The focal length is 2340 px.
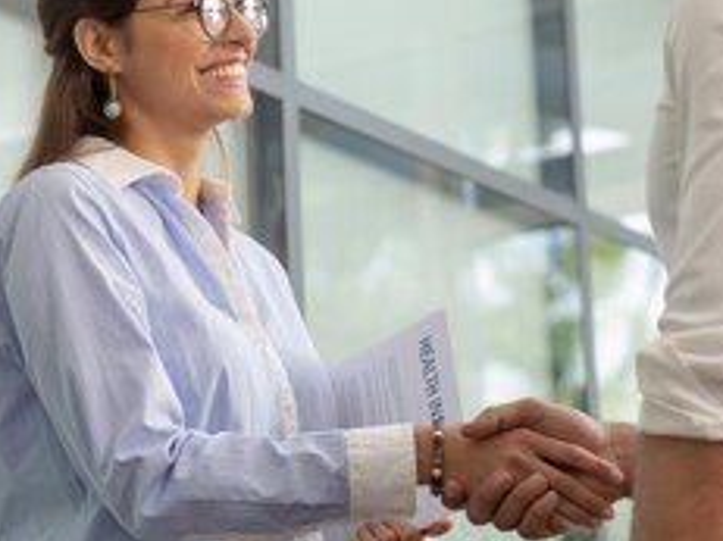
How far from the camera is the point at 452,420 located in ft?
6.44

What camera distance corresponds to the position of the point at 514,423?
1.99 meters

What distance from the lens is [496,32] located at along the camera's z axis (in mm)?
5184

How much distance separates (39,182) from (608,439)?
557 millimetres

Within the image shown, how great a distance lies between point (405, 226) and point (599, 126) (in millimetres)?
1016

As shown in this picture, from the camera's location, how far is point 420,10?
4.92m

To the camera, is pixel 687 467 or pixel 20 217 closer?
pixel 687 467

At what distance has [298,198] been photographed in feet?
14.1

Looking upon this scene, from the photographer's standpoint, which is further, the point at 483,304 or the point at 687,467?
the point at 483,304

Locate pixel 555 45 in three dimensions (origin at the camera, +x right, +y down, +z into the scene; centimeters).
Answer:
(45, -52, 539)

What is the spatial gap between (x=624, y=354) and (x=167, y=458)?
148 inches

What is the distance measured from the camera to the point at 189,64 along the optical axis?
2.15 m

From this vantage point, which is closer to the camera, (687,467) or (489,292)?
(687,467)

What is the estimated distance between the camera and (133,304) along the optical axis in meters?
1.89

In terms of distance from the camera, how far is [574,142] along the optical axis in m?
5.33

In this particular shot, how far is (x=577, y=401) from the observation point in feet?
17.1

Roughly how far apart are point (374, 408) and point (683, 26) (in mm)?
672

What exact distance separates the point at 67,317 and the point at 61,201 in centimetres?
12

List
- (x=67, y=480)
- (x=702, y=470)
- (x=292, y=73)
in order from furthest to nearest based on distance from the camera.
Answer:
1. (x=292, y=73)
2. (x=67, y=480)
3. (x=702, y=470)

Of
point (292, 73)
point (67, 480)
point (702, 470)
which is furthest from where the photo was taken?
point (292, 73)

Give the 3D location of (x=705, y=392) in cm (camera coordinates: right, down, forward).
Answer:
(20, 7, 137)

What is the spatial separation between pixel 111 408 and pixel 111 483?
0.06m

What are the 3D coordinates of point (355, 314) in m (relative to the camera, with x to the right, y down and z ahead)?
(-0.01, 0.08, 4.47)
